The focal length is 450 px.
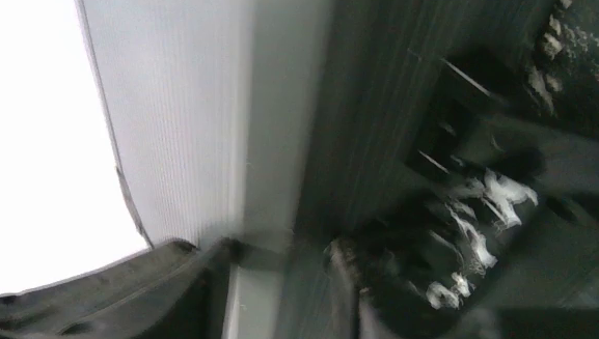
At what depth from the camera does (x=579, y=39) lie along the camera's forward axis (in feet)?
0.432

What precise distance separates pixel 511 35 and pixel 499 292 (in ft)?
0.288

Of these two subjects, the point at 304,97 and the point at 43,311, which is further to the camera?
the point at 43,311

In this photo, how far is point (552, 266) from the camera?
139 millimetres

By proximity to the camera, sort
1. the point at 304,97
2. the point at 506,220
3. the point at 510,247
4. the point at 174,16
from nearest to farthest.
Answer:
the point at 304,97, the point at 174,16, the point at 510,247, the point at 506,220

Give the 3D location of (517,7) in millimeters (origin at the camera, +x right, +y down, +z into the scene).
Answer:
(56, -42, 117)

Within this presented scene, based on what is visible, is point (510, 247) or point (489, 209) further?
point (489, 209)

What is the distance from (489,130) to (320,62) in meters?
0.053

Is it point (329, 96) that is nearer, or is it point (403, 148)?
point (329, 96)

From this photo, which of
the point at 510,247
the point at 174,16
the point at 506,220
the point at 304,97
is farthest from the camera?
the point at 506,220

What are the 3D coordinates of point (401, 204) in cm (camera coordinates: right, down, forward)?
(3.6, 1.3, 16.1)

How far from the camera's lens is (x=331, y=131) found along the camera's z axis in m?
0.107

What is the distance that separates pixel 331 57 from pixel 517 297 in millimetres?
115

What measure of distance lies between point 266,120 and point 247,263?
0.061 m

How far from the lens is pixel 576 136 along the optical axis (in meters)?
0.113

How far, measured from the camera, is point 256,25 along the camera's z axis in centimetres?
9.0

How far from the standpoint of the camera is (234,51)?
101 mm

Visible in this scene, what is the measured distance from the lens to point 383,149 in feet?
0.419

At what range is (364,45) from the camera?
94mm

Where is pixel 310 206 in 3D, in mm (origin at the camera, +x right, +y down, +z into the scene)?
(3, 11, 125)

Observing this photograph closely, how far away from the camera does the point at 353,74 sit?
0.321 feet
